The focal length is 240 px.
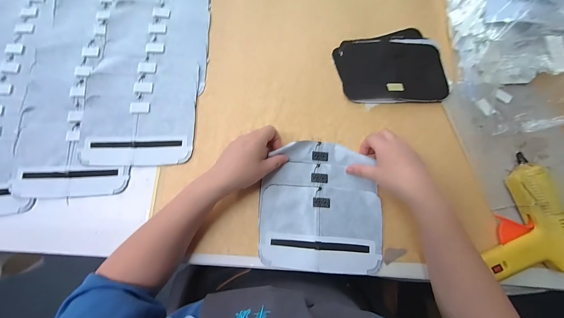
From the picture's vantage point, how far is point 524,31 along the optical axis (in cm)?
38.7

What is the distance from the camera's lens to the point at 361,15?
0.518 meters

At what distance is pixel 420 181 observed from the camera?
0.338 meters

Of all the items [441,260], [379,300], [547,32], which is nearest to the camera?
[441,260]

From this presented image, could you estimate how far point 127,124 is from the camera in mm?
437

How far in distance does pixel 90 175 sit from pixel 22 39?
34.0 cm

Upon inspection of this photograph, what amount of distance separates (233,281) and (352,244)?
21.6 cm

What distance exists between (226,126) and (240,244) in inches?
8.09

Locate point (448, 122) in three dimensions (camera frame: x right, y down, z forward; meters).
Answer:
(0.304, -0.066, 0.446)

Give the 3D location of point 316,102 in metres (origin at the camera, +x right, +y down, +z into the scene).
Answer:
(0.064, -0.106, 0.462)

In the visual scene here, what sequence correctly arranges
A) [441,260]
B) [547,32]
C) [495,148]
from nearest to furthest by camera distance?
1. [441,260]
2. [547,32]
3. [495,148]

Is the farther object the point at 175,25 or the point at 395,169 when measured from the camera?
the point at 175,25

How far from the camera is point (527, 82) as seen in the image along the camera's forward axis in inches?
17.76

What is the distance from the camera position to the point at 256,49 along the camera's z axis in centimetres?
49.3

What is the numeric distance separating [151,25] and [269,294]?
1.765 ft

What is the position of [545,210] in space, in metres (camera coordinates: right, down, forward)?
(0.411, 0.080, 0.382)

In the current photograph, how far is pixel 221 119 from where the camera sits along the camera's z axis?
449mm

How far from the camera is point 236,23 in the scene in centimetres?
50.8

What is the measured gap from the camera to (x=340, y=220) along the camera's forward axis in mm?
403

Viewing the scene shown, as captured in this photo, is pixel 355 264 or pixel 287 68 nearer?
pixel 355 264

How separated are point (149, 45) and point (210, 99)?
0.557 feet

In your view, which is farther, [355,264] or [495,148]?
[495,148]

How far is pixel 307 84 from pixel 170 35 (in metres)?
0.296
